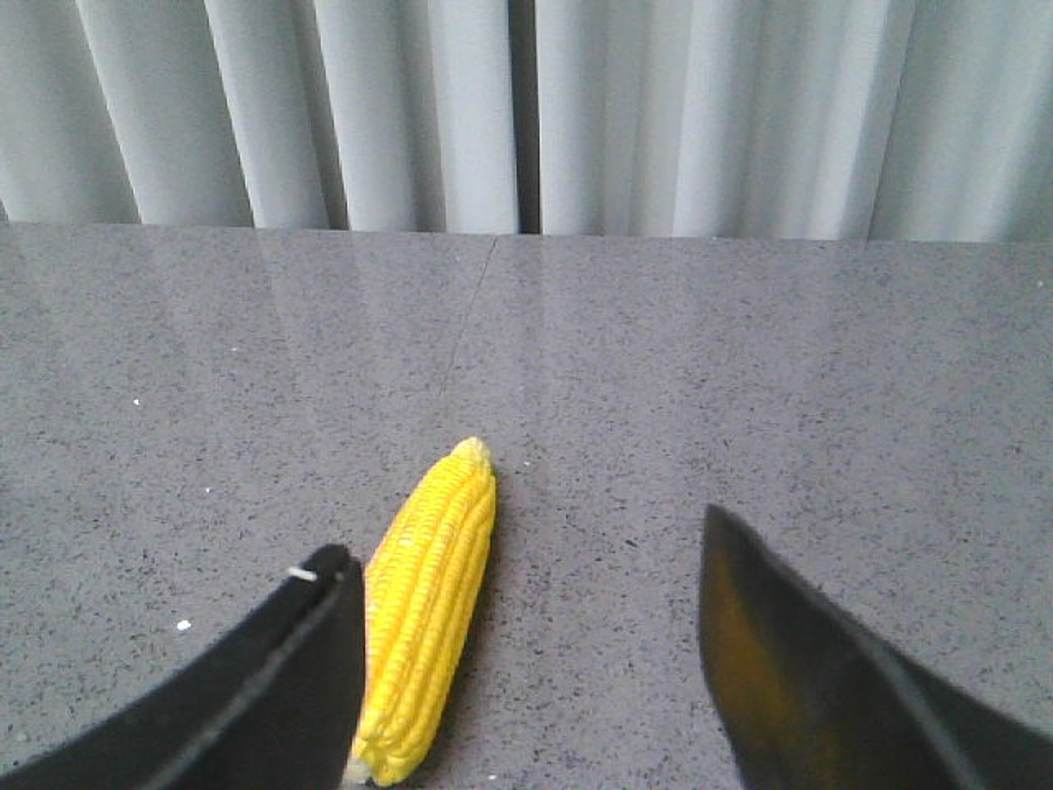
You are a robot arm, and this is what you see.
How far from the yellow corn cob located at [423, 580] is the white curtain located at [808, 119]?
about 0.503 meters
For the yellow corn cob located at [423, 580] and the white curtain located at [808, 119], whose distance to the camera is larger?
the white curtain
